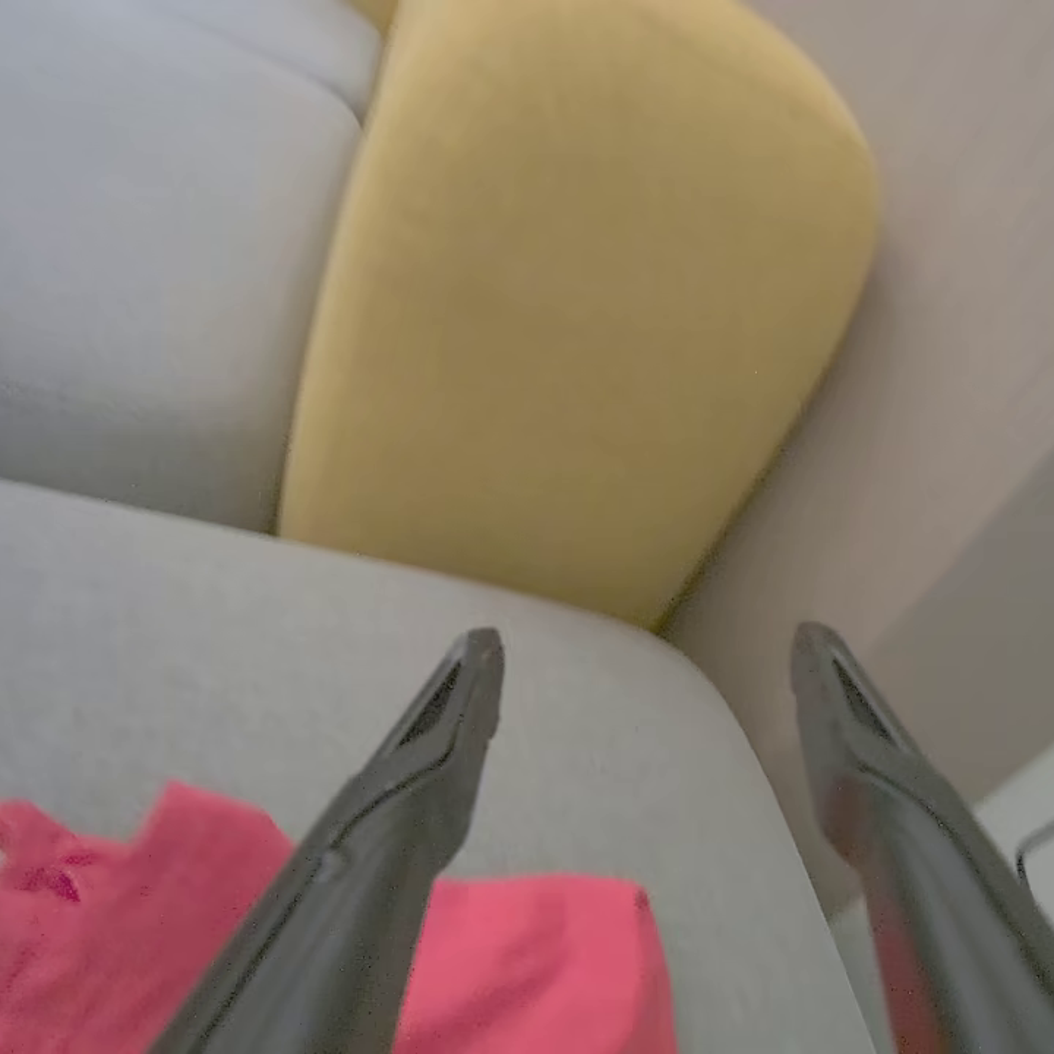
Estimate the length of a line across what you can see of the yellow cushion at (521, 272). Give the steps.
Real size ≈ 31.5 cm
Edge pixels: (336, 227), (833, 349)
Apparent size = √((833 − 336)² + (349 − 227)²) = 512 px
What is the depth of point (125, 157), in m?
0.643
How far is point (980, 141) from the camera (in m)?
0.420
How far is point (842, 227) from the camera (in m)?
0.444
